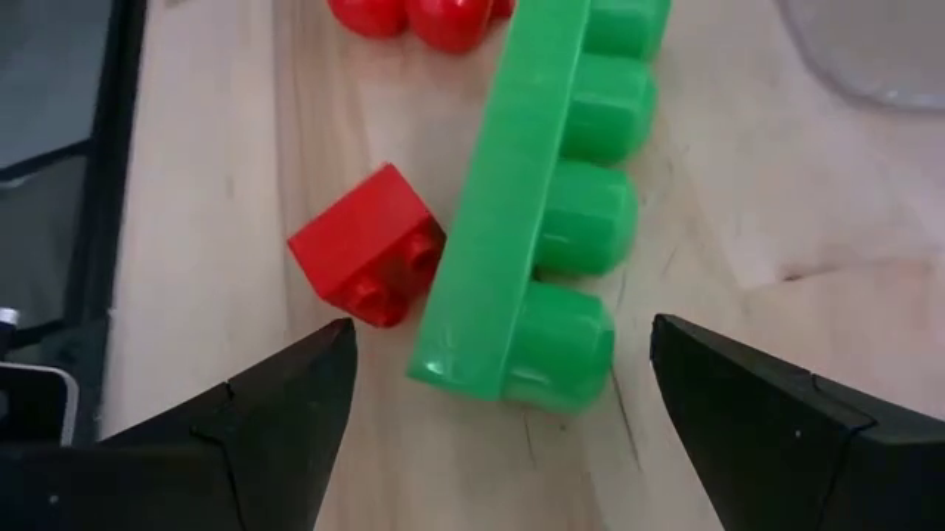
Input: If the small red brick seen at (x=365, y=244) were pushed straight away from the long green brick seen at (x=539, y=208), which way would it move from the camera's view, left or right?
Output: left
Input: If I stand where the camera is, which way do I move my hand to go from the small red brick seen at (x=365, y=244) to the long green brick seen at (x=539, y=208), left or right?
Output: right
